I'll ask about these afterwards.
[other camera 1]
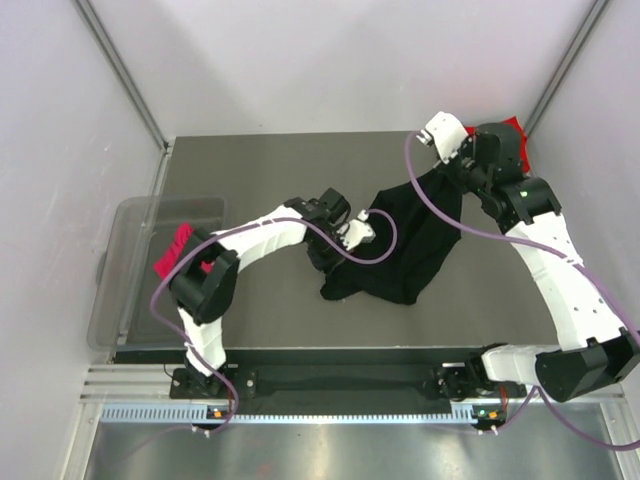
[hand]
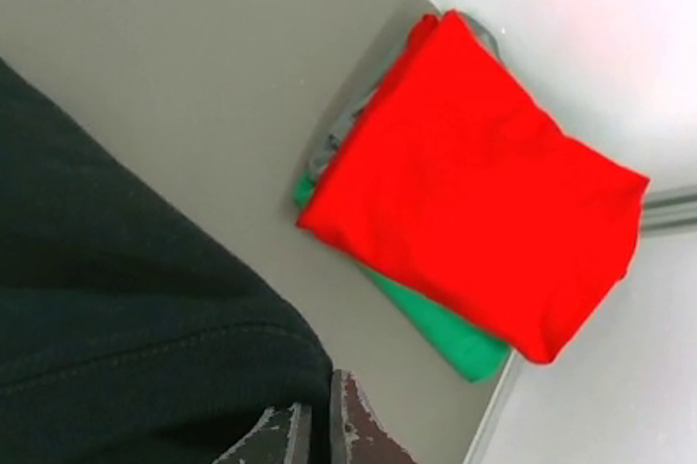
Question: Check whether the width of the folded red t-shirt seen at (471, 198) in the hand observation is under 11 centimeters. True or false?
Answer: false

